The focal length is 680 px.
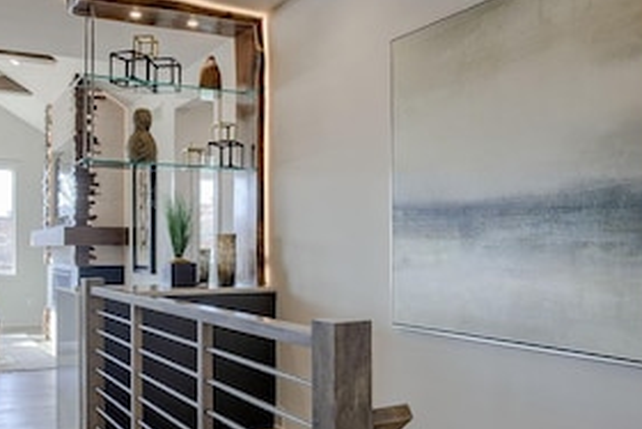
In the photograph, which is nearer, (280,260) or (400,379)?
(400,379)

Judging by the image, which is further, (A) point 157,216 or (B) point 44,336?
(B) point 44,336

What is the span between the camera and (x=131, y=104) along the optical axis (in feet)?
23.2

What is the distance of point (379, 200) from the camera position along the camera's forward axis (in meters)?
3.01

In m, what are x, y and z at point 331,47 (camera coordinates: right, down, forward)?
(0.04, -0.81, 3.42)

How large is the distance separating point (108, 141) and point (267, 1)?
397 cm

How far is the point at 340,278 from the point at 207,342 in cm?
129

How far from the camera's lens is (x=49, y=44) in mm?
4376

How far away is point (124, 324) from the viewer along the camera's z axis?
3.19 meters

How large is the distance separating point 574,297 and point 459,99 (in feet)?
2.77

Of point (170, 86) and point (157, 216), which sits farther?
point (157, 216)

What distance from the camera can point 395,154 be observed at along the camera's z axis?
287 cm

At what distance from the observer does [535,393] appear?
2265 millimetres

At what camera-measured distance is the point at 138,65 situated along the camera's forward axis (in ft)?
12.6

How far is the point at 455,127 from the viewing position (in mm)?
2566

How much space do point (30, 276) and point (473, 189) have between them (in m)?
8.53

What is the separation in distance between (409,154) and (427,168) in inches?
5.1

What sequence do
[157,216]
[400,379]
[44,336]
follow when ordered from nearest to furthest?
[400,379]
[157,216]
[44,336]

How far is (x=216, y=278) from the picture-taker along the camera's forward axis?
3.94 m

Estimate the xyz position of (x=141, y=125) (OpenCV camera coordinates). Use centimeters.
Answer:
(-108, -52, 400)

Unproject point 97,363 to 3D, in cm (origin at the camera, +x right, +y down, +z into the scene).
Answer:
(-115, 77, 337)

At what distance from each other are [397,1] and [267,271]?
5.39ft

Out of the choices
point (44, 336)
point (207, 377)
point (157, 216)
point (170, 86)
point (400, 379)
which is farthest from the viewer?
point (44, 336)
